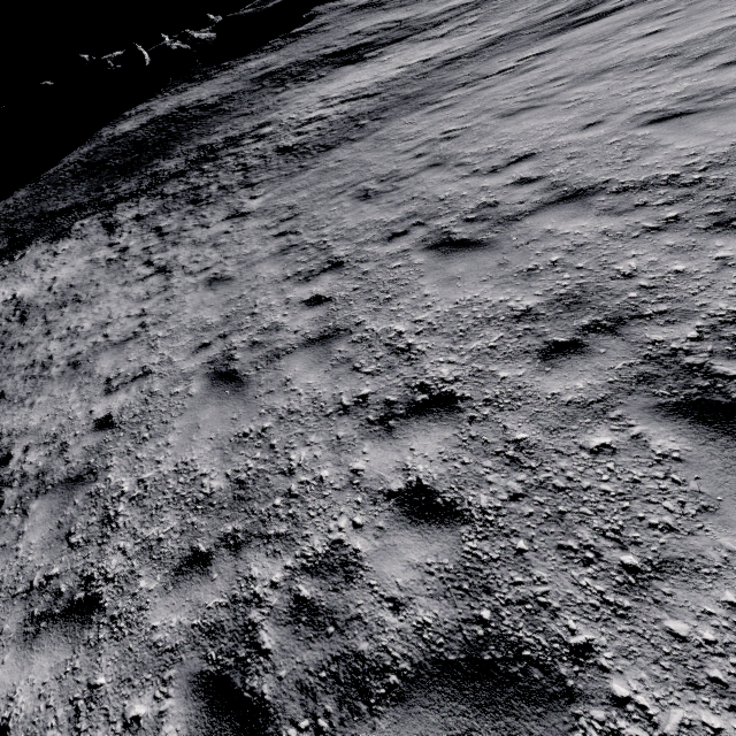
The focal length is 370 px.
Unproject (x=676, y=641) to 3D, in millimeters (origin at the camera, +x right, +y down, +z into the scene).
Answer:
(1667, 1474, 1986)

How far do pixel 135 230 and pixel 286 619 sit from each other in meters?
19.5

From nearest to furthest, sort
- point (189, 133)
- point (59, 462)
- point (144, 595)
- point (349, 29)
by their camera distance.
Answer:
point (144, 595) < point (59, 462) < point (189, 133) < point (349, 29)

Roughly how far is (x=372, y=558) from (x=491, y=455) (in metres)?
1.29

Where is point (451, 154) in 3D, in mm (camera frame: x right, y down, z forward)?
(1951, -4991, 8609)

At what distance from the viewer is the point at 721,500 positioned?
7.58ft

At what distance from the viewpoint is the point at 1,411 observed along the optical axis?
848 centimetres

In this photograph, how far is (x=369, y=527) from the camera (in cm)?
312

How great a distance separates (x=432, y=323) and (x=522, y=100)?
8468mm

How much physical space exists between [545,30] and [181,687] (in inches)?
832

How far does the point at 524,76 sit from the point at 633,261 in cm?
1037

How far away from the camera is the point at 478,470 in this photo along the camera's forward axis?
3.08 m

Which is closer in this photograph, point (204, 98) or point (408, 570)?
point (408, 570)

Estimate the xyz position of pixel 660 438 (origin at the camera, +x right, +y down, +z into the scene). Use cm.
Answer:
(215, 52, 270)

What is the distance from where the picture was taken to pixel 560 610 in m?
2.26

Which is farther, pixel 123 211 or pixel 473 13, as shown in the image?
pixel 473 13

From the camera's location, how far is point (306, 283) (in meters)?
6.86

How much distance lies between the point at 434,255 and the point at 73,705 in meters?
6.34

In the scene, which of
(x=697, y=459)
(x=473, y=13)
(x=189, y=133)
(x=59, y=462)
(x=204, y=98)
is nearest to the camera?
(x=697, y=459)

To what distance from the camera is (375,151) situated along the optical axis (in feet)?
37.6

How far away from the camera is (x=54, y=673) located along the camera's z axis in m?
3.33

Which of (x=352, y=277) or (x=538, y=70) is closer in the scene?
(x=352, y=277)

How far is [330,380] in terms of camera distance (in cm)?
465
